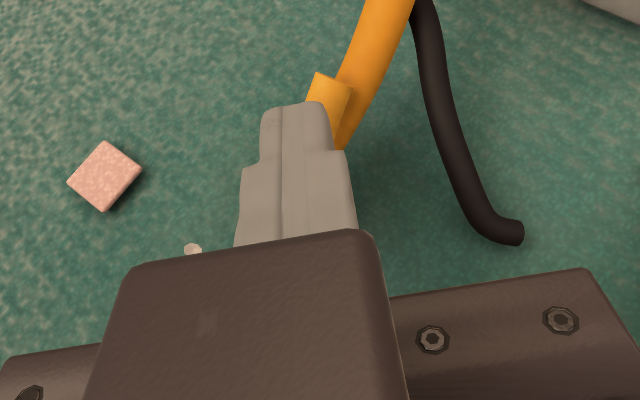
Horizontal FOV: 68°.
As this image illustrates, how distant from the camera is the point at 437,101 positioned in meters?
0.168

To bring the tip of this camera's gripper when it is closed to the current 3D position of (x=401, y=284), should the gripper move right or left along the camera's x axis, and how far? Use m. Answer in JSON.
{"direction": "right", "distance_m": 0.037}

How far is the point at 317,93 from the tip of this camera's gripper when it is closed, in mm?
17

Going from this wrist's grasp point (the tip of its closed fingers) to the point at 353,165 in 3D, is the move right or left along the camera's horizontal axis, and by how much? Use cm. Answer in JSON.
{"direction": "right", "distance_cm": 2.0}

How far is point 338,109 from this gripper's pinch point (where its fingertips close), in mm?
17

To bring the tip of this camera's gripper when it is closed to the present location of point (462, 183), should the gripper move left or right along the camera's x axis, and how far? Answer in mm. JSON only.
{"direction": "right", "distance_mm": 57}

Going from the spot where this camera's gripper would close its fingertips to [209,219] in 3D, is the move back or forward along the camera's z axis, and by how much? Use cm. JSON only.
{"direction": "forward", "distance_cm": 4.6}

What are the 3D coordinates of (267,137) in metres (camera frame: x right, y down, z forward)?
(-0.015, -0.018, 0.135)

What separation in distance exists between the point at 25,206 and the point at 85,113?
51 mm

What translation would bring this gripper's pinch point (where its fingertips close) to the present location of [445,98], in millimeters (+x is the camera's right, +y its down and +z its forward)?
(50, -16, 11)

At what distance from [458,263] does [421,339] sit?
0.122 metres

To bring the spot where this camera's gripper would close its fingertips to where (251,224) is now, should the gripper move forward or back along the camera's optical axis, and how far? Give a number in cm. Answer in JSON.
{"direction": "back", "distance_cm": 4.9}

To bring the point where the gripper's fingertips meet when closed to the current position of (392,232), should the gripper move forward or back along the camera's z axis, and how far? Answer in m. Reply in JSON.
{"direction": "forward", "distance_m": 0.034}

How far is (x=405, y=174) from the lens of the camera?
0.198 metres

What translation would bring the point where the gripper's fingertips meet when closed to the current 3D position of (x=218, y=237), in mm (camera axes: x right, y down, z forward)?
(-36, 35, 43)

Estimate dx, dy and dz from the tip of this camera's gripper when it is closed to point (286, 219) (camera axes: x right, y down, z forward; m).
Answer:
(-0.001, 0.024, -0.049)

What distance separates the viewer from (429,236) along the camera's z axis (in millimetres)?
188

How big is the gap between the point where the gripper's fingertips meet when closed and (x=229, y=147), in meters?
0.066

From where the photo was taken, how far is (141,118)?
22.5 centimetres
